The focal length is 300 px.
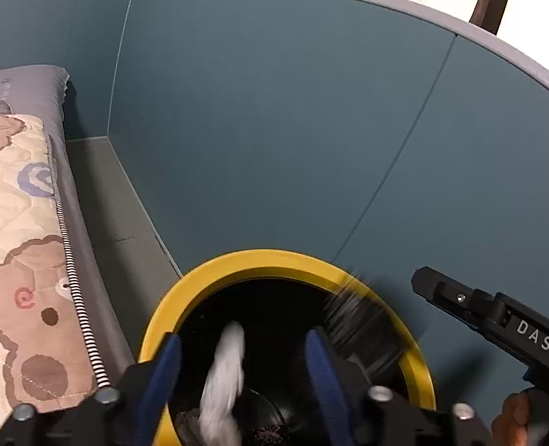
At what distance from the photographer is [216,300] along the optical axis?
263 mm

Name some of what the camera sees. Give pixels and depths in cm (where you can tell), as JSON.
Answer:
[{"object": "white tissue", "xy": [226, 399]}, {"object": "yellow-rimmed bin", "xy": [291, 399], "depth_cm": 38.7}]

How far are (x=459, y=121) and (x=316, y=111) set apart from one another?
226mm

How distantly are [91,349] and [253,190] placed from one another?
0.45 meters

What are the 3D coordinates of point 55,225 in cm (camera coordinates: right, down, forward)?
(-24.0, -0.6, 26.5)

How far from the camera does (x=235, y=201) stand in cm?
63.9

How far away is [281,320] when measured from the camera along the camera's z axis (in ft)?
1.08

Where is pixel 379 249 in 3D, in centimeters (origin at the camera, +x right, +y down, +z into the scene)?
(14.8, 3.4, 40.0)

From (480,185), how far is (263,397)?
435mm

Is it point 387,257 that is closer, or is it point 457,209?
point 457,209

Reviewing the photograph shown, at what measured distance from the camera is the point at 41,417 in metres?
0.05

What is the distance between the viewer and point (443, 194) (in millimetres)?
323

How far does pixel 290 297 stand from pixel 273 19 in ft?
1.63

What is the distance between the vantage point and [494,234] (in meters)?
0.28

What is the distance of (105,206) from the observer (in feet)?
3.42

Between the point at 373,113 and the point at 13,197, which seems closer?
the point at 13,197

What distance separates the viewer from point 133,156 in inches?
44.43

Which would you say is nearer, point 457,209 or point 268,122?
point 457,209
